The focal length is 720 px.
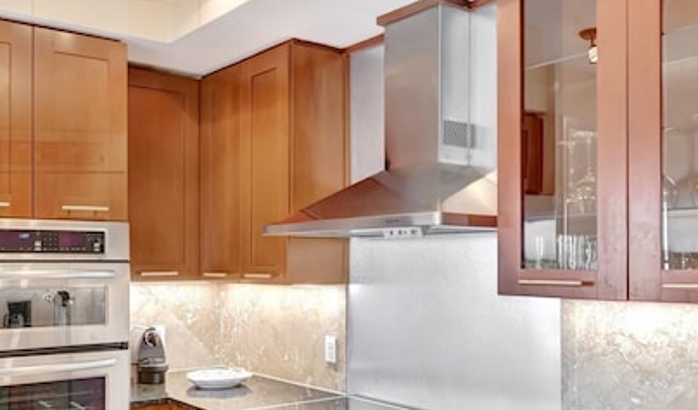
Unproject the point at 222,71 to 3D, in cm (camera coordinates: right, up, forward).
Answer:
(-58, 60, 323)

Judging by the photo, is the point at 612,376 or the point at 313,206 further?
the point at 313,206

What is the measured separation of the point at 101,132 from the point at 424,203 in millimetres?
1381

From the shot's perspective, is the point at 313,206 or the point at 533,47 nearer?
the point at 533,47

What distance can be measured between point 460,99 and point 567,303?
0.75 meters

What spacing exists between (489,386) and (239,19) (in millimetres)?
1557

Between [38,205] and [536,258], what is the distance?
1.78m

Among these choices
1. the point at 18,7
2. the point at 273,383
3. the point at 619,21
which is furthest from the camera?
the point at 273,383

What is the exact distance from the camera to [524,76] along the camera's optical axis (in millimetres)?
1960

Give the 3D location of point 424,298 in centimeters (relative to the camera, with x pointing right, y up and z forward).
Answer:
(27, -34, 265)

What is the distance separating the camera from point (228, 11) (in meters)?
2.53

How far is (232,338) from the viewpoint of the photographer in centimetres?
356

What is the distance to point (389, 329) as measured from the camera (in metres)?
2.78

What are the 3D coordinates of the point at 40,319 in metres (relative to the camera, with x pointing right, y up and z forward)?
(-1.13, -0.42, 2.51)

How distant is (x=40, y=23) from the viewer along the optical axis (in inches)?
103

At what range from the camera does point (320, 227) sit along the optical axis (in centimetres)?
236

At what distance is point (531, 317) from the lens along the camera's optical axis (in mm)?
2287

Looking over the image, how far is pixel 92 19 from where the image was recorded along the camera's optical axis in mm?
2688

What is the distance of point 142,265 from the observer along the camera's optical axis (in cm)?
314

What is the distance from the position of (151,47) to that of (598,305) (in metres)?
1.97

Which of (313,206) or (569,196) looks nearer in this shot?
(569,196)

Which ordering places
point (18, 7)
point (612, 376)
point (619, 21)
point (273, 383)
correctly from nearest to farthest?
1. point (619, 21)
2. point (612, 376)
3. point (18, 7)
4. point (273, 383)

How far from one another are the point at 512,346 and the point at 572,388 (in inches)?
9.2
